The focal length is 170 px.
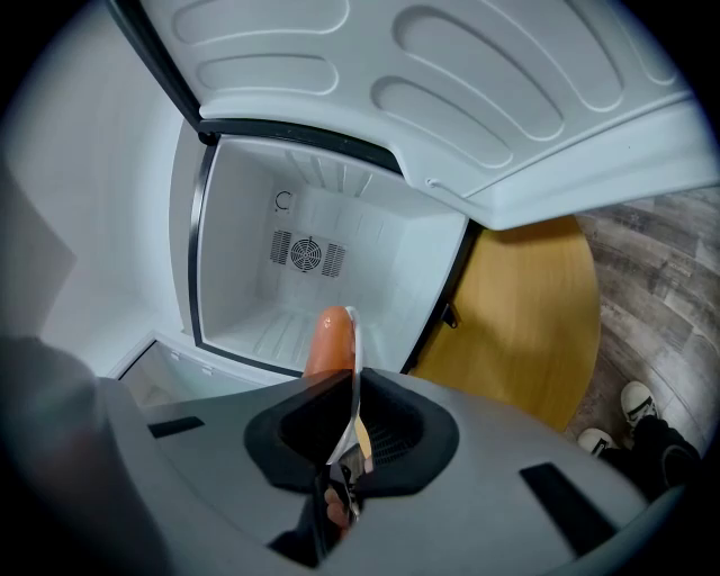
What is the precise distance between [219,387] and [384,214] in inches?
67.98

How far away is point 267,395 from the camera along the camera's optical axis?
0.208 feet

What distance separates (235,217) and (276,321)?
0.842 ft

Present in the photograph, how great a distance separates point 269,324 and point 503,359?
0.456 m

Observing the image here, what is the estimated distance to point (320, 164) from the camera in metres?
0.223

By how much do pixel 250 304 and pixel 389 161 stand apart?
44.9cm

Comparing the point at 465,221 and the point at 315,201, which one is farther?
the point at 315,201

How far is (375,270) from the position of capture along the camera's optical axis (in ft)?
1.527

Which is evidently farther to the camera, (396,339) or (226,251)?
(396,339)

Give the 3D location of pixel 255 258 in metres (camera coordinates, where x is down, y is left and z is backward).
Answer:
(-0.075, 0.272, -0.408)

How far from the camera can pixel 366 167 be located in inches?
7.98

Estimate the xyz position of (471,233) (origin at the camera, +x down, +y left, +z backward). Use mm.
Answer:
(-88, -187, -244)

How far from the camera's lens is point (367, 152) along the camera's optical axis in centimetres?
15.6

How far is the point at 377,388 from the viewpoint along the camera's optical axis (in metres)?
0.086

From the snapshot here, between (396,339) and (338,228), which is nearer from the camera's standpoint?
(396,339)

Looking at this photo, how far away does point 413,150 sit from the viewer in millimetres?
129

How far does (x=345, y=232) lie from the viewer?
42.6 cm
